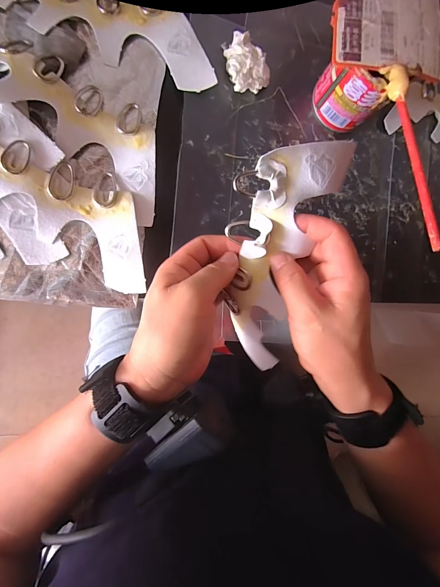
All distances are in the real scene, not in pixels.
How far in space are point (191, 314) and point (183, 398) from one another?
72 millimetres

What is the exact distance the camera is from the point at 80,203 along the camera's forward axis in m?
0.259

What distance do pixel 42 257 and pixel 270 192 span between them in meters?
0.207

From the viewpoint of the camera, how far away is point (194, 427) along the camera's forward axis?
0.186m

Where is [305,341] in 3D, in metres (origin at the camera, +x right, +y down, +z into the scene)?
(0.058, 0.032, 0.194)

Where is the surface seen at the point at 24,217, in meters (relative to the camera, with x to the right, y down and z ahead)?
(-0.174, -0.067, 0.254)

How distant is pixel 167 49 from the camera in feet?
0.863

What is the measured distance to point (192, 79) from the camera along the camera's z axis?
26.4cm

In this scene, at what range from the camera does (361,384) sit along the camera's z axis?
0.191m

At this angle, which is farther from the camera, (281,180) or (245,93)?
(245,93)

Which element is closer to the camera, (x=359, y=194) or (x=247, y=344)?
(x=247, y=344)

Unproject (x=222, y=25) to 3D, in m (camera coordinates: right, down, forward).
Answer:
(0.003, -0.259, 0.276)

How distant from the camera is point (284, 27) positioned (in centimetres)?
29.3

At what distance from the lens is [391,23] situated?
0.232 metres

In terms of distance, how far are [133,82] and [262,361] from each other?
28.9 cm

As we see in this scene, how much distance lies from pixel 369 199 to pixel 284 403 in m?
0.231

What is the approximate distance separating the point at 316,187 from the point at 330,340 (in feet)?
0.370

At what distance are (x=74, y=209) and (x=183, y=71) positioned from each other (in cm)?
16.2

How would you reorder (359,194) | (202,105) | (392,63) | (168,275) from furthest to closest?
(359,194) > (202,105) > (392,63) > (168,275)

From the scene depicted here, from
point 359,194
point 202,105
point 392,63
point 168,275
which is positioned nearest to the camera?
point 168,275

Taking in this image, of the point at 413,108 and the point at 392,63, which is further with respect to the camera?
the point at 413,108

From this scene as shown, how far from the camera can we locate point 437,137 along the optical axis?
0.319 meters

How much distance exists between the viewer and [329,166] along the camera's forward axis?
21.3 cm
